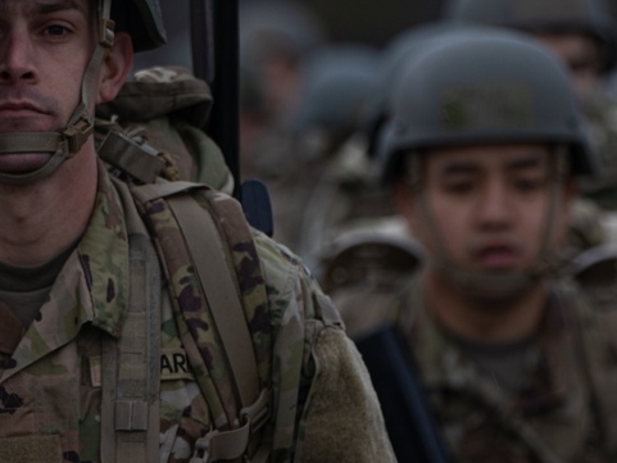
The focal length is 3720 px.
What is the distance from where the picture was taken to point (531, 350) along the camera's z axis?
11473 mm

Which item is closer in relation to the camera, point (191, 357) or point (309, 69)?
point (191, 357)

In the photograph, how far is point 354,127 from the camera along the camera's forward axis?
23.3 metres

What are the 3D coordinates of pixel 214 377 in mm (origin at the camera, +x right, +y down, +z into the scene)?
(-185, 289, 7339)

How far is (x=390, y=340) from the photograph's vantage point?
34.8ft

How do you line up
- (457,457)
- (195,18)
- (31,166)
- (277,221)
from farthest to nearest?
(277,221)
(457,457)
(195,18)
(31,166)

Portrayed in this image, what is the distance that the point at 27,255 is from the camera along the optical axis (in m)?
7.53

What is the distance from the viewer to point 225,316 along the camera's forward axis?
7384mm

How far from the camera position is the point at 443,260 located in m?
11.5

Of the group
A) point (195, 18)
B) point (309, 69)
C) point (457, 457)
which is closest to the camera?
point (195, 18)

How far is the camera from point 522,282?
1138cm

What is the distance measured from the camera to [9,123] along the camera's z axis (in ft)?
23.6

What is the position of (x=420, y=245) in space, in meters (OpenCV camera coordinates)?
(0.36, 0.05, 11.94)

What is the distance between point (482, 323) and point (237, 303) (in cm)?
426

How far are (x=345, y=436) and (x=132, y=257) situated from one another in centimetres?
58

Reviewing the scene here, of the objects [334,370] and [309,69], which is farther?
[309,69]

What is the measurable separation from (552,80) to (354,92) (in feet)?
43.5

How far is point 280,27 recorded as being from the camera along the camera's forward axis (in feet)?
104

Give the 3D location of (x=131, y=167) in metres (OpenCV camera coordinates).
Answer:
(-0.38, -0.14, 7.94)

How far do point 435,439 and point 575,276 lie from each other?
4.41ft

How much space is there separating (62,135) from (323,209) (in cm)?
1006

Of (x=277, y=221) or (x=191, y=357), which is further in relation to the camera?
(x=277, y=221)

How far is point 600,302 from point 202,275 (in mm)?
4393
